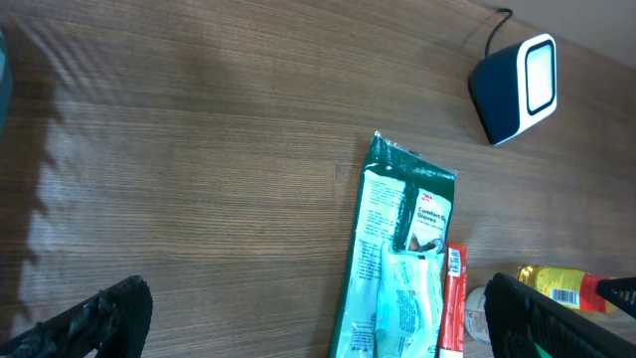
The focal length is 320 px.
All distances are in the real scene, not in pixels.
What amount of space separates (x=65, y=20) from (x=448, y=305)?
0.472 m

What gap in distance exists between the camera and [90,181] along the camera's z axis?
25.9 centimetres

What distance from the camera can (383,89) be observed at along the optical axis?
1.300 feet

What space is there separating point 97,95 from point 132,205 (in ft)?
0.319

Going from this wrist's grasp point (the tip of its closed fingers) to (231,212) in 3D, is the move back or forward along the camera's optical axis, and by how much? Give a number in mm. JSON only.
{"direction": "forward", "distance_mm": 206}

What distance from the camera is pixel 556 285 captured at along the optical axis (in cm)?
40.0

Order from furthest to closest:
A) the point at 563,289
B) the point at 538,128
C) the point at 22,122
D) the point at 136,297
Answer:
the point at 538,128, the point at 563,289, the point at 22,122, the point at 136,297

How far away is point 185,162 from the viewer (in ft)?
0.956

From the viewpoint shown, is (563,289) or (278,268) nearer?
(278,268)

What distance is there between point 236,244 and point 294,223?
6.1 cm

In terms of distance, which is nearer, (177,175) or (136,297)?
(136,297)

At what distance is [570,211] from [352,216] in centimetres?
40.8

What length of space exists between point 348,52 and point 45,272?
357 mm

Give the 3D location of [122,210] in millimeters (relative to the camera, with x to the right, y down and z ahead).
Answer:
(-163, 25, 266)

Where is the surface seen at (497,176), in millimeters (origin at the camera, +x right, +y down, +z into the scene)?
(254, -5, 458)

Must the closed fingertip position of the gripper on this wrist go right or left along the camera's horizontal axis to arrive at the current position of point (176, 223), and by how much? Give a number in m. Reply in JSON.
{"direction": "left", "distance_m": 0.124}

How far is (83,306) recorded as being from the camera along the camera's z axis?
73 mm

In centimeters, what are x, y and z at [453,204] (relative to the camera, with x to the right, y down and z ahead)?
(17.3, 3.1, 41.5)

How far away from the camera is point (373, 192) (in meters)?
0.352

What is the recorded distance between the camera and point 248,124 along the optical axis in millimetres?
320

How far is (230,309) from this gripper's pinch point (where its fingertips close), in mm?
224

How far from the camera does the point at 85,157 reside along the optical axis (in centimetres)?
26.0

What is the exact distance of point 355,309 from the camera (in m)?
0.316

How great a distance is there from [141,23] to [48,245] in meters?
0.204

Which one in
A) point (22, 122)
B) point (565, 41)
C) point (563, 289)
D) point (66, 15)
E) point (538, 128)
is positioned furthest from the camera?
point (565, 41)

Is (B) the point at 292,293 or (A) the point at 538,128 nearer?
(B) the point at 292,293

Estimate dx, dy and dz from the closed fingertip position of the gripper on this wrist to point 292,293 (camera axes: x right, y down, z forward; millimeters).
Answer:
(-25, 77, 218)
